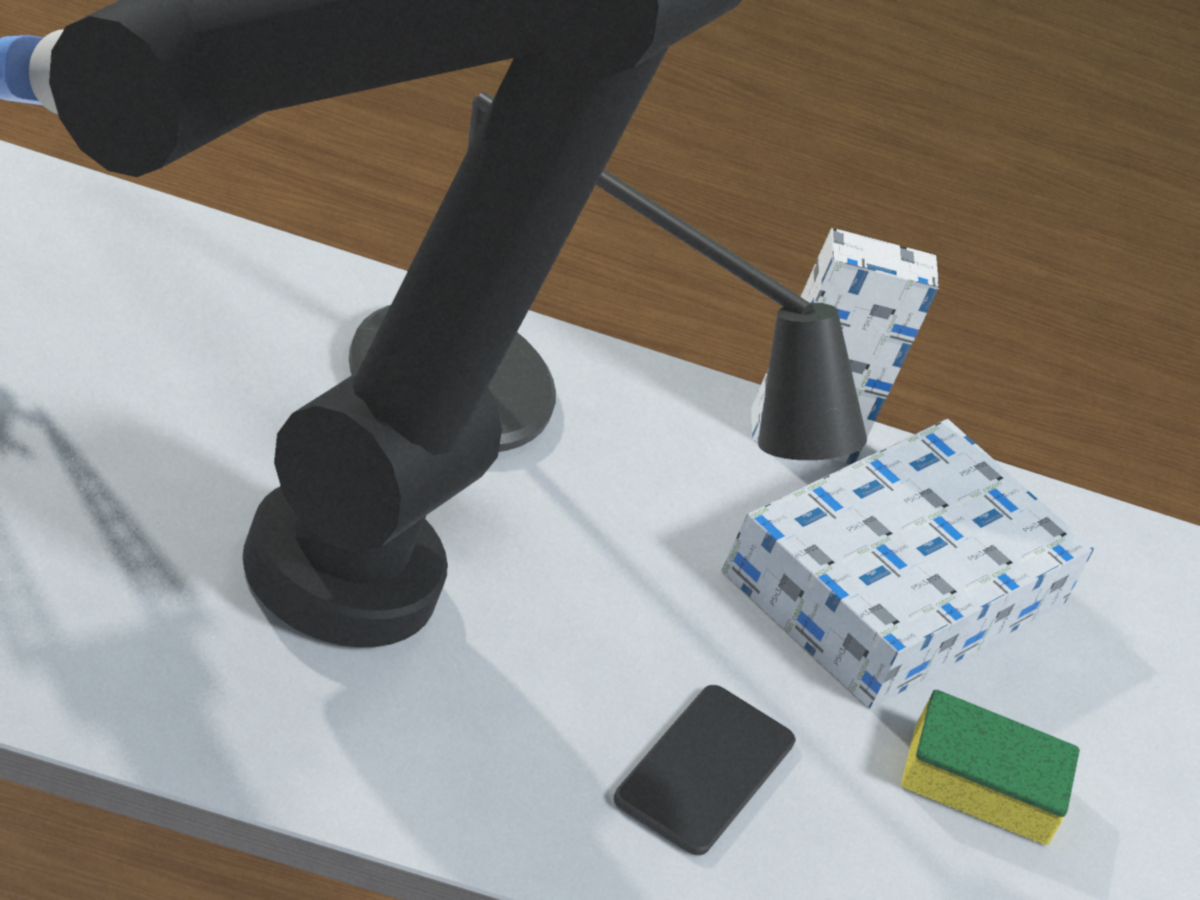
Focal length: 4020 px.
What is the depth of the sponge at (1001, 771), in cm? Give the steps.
True size: about 11.4 cm
Opposite edges: (913, 735), (1069, 799)
Apparent size = sqrt((1069 - 913)^2 + (799 - 735)^2) = 169 px
Distance from the camera = focal length * true size / apparent size = 4020 * 11.4 / 169 = 271.2 cm
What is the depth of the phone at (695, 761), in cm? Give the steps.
True size: about 7.2 cm
Opposite edges: (663, 735), (746, 803)
Apparent size = sqrt((746 - 663)^2 + (803 - 735)^2) = 107 px
Distance from the camera = focal length * true size / apparent size = 4020 * 7.2 / 107 = 270.5 cm
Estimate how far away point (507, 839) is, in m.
2.57
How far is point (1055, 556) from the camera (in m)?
2.87
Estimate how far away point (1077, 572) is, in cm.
289.7
